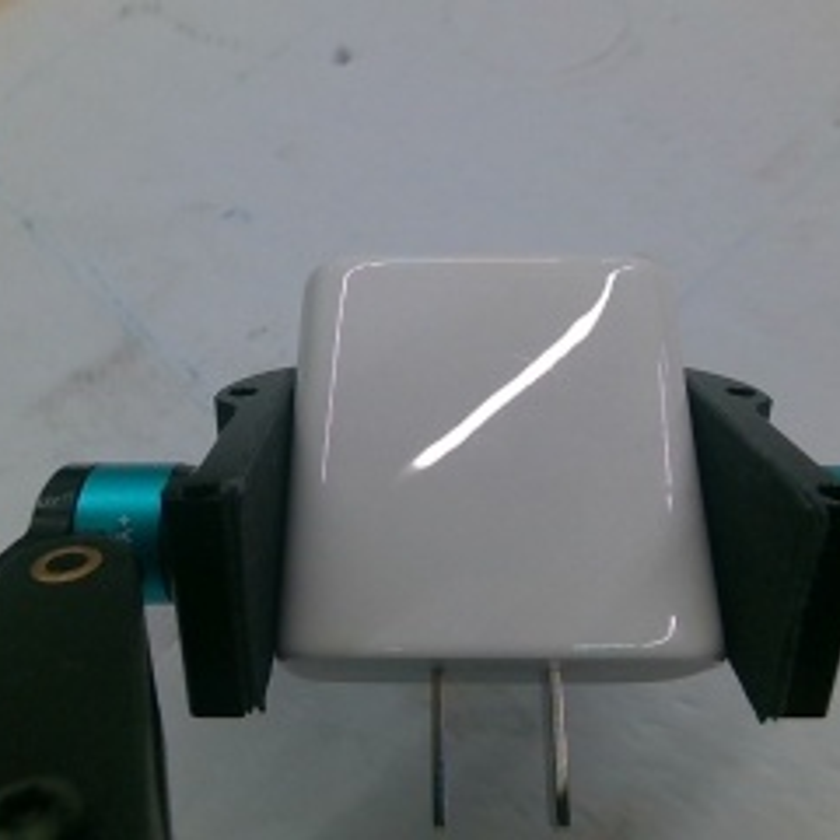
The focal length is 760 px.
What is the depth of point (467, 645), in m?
0.09
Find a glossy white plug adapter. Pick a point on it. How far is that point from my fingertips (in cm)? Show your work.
Where the fingertips would meet: pixel (484, 433), depth ≈ 11.2 cm
Glossy white plug adapter: pixel (502, 551), depth ≈ 8.9 cm
Ahead = object depth − fingertip depth = 8.9 − 11.2 = -2.3 cm
Right of the fingertips ≈ 0.0 cm
Down from the fingertips ≈ 1.3 cm
Straight-line distance = √(ahead² + right² + down²) = √((-2.3)² + 0.0² + 1.3²) = 2.6 cm
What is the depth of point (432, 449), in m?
0.09
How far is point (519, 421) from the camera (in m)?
0.09
